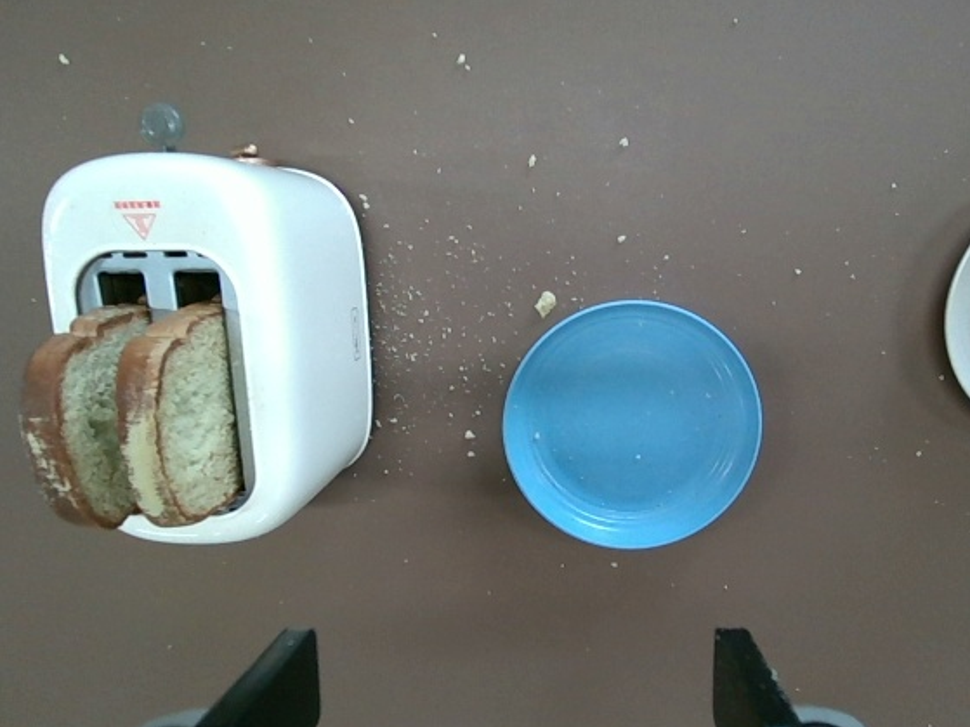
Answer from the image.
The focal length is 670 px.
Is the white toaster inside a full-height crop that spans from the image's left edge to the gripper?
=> yes
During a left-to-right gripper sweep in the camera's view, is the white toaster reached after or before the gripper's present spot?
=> before
